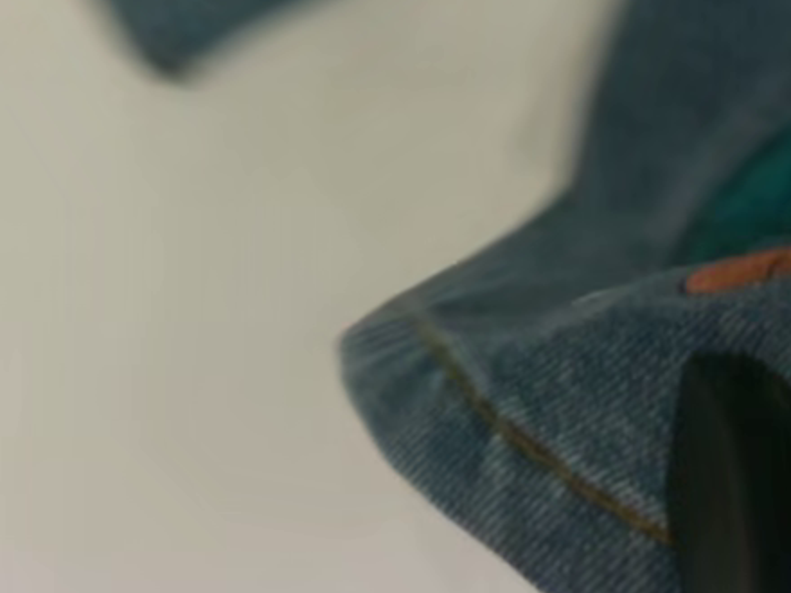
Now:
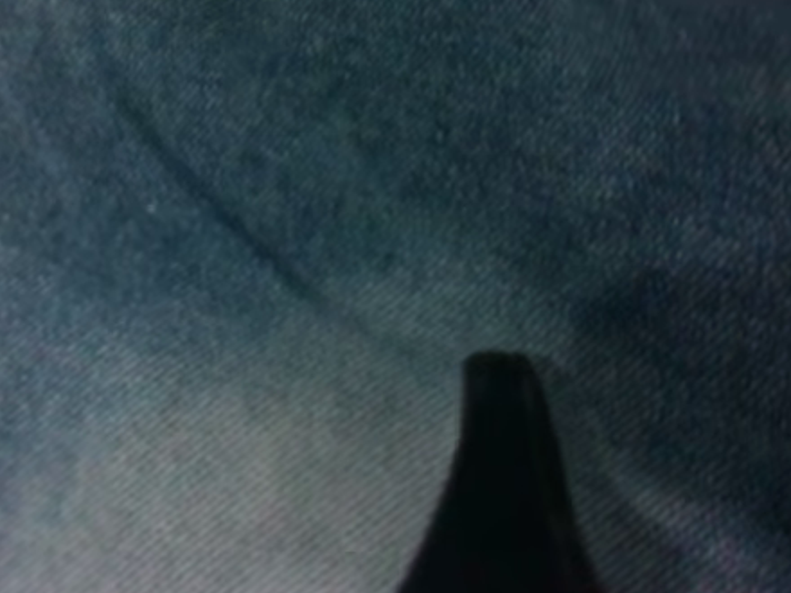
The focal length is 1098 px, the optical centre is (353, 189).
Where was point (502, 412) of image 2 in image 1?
on the gripper
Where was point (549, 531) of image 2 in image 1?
on the gripper
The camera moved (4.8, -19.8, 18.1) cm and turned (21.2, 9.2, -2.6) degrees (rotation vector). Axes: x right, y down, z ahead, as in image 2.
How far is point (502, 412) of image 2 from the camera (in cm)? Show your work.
Match in image 1: it moves with the camera, so can't triangulate
Depth by eye: about 10.9 cm
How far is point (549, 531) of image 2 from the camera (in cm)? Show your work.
Match in image 1: it moves with the camera, so can't triangulate
Depth by eye: about 8.9 cm
